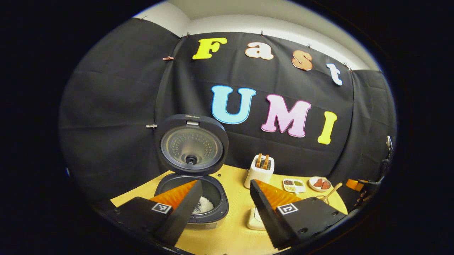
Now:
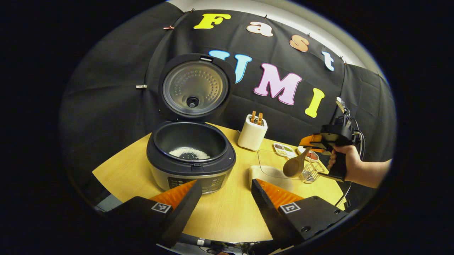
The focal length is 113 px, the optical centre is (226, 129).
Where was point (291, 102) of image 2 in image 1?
[302, 134]
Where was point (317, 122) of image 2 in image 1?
[332, 147]
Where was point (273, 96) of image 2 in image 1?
[282, 131]
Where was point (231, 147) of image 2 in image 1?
[226, 201]
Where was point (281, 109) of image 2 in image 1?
[292, 142]
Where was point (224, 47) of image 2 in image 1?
[226, 81]
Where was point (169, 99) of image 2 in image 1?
[168, 157]
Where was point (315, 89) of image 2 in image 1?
[326, 113]
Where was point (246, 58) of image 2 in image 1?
[250, 91]
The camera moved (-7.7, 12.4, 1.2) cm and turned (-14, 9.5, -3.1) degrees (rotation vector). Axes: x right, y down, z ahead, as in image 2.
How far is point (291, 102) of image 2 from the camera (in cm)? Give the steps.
Same point in image 1: (302, 134)
Lens distortion: too large to triangulate
Depth: about 78.8 cm
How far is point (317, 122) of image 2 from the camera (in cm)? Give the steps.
Same point in image 1: (332, 147)
Lens distortion: too large to triangulate
Depth: about 82.9 cm
